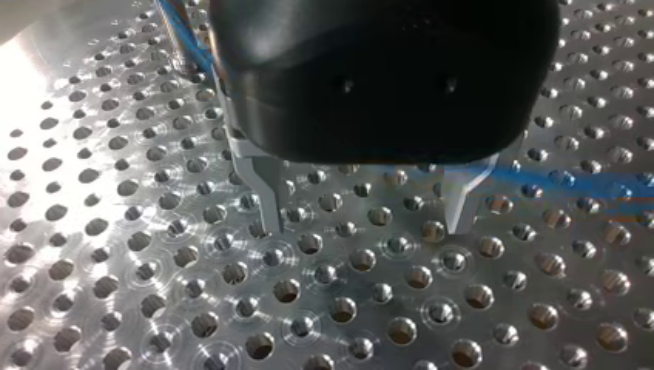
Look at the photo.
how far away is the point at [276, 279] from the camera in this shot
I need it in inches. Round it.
6 in.

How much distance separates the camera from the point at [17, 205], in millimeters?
189 mm.

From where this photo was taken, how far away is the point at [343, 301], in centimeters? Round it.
16 cm.

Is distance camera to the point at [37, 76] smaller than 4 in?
No.

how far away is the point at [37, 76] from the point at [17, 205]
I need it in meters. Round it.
0.09 m.

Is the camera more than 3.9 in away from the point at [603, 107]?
Yes.

